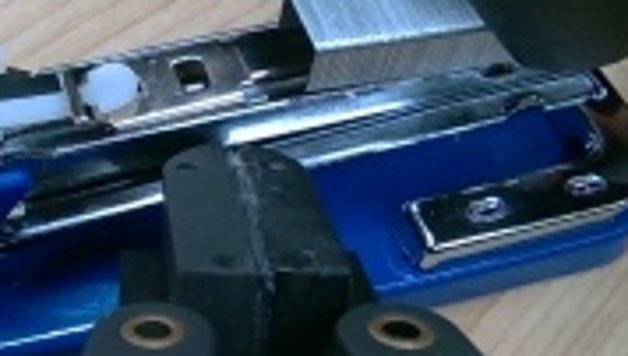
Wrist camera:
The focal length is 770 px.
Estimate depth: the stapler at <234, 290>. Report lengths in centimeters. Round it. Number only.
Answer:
7
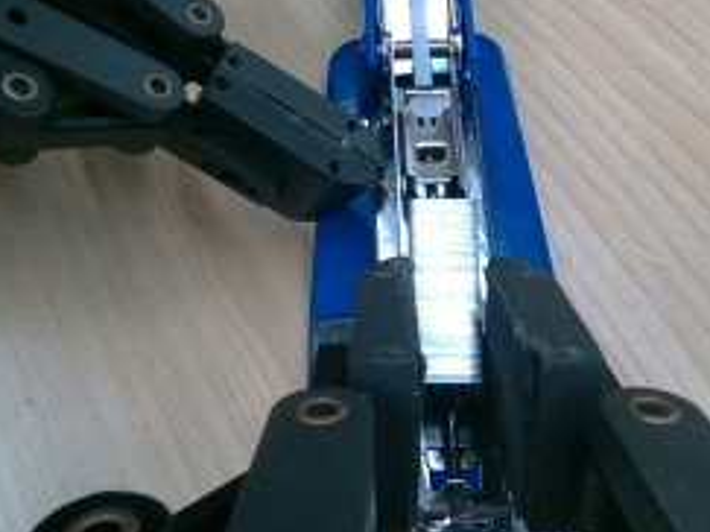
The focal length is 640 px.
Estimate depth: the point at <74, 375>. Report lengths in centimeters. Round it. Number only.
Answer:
15
